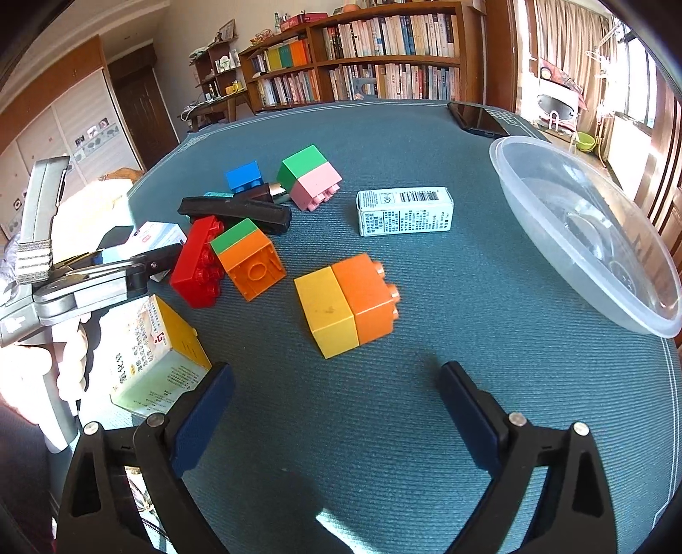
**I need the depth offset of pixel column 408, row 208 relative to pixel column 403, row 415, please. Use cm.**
4.7cm

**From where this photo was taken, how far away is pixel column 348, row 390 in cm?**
11.9cm

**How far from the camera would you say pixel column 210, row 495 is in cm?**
9.1cm

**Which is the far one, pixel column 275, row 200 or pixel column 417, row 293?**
Pixel column 275, row 200

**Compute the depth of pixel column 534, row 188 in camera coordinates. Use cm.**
17.6cm

